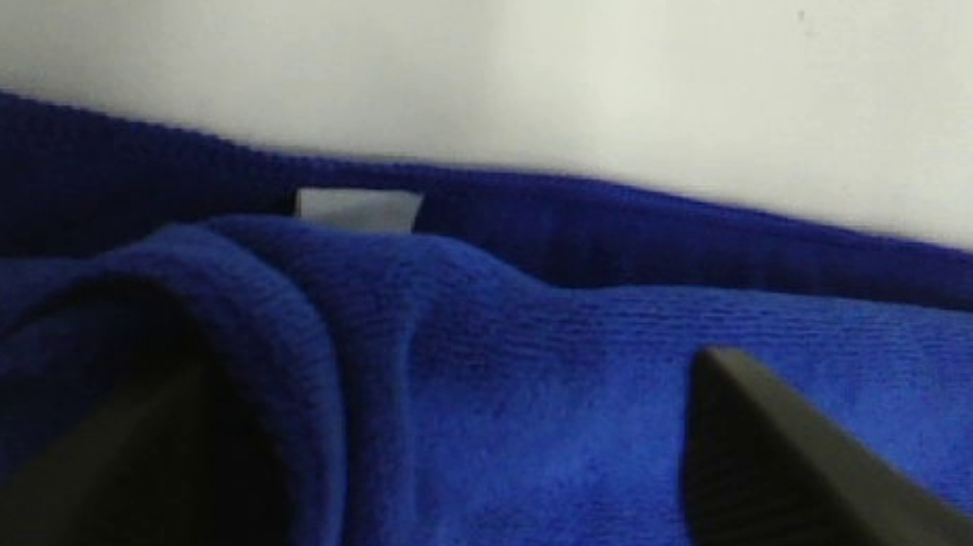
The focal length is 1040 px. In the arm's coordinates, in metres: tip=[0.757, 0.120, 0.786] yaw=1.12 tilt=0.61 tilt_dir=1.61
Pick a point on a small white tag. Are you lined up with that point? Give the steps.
Small white tag: pixel (356, 205)
Where the gripper would land if lowered straight down: (380, 390)
Offset right in the image ≈ 0.018 m, after correcting for the viewing angle (in raw pixels, the point is left of the landing spot)
Offset up in the image ≈ 0.018 m
Image right, in the arm's axes = (cos(yaw), sin(yaw)) = (cos(1.12), sin(1.12)) = (0.436, 0.900)
Image up, in the arm's axes = (-sin(yaw), cos(yaw)) = (-0.900, 0.436)
Move = offset right × image right + offset up × image up = 0.018 × (0.436, 0.900) + 0.018 × (-0.900, 0.436) = (-0.008, 0.024) m
New position = tip + move = (0.757, 0.120) + (-0.008, 0.024) = (0.749, 0.144) m
Distance to move = √((-0.008)² + 0.024²) = 0.025 m
Lined up (within 0.02 m)? 0.025 ≥ 0.02, so no
